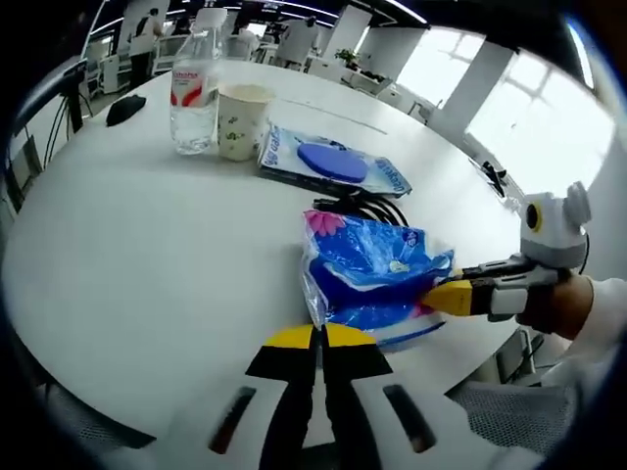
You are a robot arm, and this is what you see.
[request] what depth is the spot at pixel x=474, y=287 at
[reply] It's about 4.8 inches away.
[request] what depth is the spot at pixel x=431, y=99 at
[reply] It's about 104.6 inches away.
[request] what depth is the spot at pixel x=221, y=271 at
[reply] It's about 5.6 inches away.
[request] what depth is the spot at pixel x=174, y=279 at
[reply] It's about 4.8 inches away.
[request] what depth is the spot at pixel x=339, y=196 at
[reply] It's about 9.7 inches away.
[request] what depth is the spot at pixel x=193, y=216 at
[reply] It's about 6.2 inches away.
